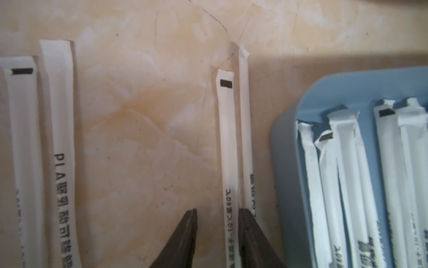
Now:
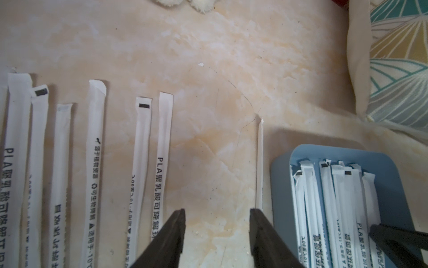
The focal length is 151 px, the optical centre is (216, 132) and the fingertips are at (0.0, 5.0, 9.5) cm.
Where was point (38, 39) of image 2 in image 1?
out of view
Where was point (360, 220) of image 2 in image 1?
out of view
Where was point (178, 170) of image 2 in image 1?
[100, 168]
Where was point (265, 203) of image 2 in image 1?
[260, 197]
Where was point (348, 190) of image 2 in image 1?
out of view
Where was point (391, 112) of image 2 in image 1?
out of view
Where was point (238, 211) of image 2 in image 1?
[215, 217]
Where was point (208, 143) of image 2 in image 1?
[148, 113]
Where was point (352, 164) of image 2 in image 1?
out of view
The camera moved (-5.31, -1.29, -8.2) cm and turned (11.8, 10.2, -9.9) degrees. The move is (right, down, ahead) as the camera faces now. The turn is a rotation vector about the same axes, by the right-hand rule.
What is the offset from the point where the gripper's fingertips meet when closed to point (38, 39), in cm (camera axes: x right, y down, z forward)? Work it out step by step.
Match in image 1: out of view, so can't triangulate
Estimated depth ≈ 14.7 cm
Right of the camera ≈ -17.4 cm
Down from the camera ≈ -8.5 cm
From the fingertips = (right, down, depth) - fingertips = (-17.4, -8.5, 14.7) - (0.0, 5.0, 9.5) = (-17.4, -13.5, 5.2) cm
Between the fingers? no
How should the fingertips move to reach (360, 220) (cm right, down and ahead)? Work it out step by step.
Match in image 1: out of view, so can't triangulate
Estimated depth ≈ 20.6 cm
Right of the camera ≈ 19.7 cm
Down from the camera ≈ 11.3 cm
From the fingertips = (right, down, depth) - fingertips = (19.7, 11.3, 20.6) - (0.0, 5.0, 9.5) = (19.7, 6.3, 11.1) cm
Between the fingers? no
